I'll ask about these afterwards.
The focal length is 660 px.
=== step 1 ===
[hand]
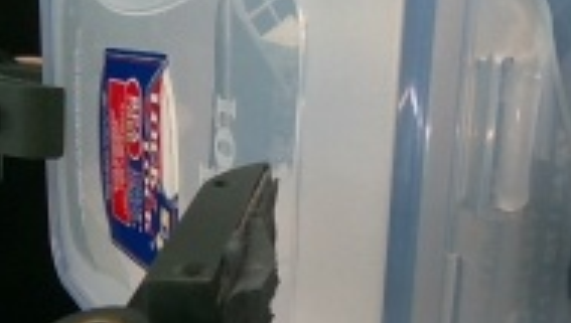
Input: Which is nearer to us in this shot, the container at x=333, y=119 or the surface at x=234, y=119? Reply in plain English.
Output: From the camera's viewpoint, the closer of the container at x=333, y=119 and the surface at x=234, y=119 is the container at x=333, y=119.
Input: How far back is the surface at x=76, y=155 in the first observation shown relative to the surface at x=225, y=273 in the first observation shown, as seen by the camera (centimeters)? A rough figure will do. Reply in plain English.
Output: Depth-wise, the surface at x=76, y=155 in the first observation shown exceeds the surface at x=225, y=273 in the first observation shown by 16 centimetres.
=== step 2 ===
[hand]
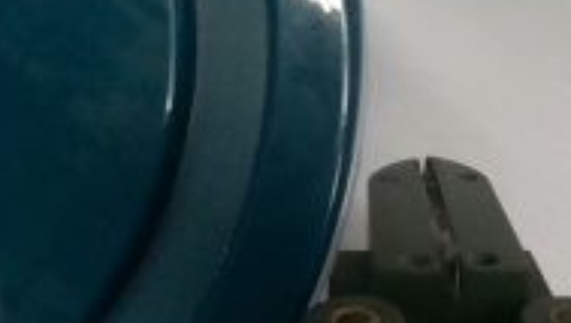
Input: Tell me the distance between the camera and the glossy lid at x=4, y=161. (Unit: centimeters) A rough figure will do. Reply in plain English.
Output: The distance between the lens and the glossy lid at x=4, y=161 is 12 centimetres.
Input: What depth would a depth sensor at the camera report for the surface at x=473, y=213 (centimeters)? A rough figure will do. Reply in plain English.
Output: In camera coordinates, the surface at x=473, y=213 has a depth of 9 centimetres.
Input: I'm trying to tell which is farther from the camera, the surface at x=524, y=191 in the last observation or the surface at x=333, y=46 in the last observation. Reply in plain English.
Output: Of the surface at x=524, y=191 in the last observation and the surface at x=333, y=46 in the last observation, the more distant from the viewpoint is the surface at x=524, y=191 in the last observation.
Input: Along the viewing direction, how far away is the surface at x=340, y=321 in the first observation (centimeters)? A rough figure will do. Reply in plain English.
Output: The camera is separated from the surface at x=340, y=321 in the first observation by 9 centimetres.
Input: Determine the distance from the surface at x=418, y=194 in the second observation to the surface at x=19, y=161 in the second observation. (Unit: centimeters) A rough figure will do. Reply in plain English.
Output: Measured in 3D, the distance from the surface at x=418, y=194 in the second observation to the surface at x=19, y=161 in the second observation is 7 centimetres.
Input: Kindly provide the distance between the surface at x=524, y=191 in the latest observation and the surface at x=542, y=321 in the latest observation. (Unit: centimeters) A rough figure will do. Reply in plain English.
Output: From the surface at x=524, y=191 in the latest observation to the surface at x=542, y=321 in the latest observation it is 9 centimetres.
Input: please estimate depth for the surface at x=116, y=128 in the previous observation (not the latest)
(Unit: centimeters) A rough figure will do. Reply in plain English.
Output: In camera coordinates, the surface at x=116, y=128 in the previous observation (not the latest) has a depth of 21 centimetres.
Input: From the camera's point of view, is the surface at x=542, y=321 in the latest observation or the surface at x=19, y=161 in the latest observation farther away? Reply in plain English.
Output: When the surface at x=19, y=161 in the latest observation and the surface at x=542, y=321 in the latest observation are compared by camera distance, the farther is the surface at x=19, y=161 in the latest observation.
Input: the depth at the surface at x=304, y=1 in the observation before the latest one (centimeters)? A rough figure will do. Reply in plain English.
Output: Along the camera's viewing axis, the surface at x=304, y=1 in the observation before the latest one is 9 centimetres out.
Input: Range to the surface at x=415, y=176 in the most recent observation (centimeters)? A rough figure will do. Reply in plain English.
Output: The camera is separated from the surface at x=415, y=176 in the most recent observation by 12 centimetres.
